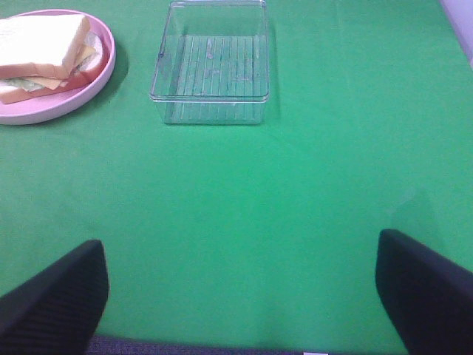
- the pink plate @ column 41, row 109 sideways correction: 21 centimetres left.
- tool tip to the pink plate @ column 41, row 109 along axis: 32 centimetres.
